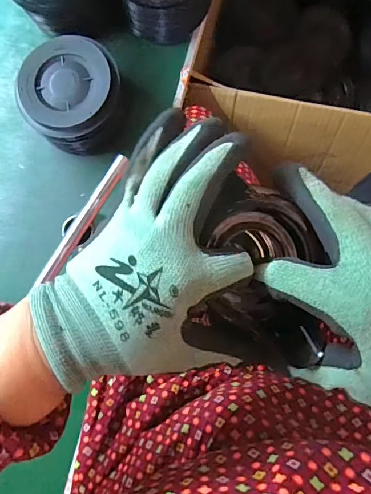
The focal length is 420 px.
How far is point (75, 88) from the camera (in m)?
0.473
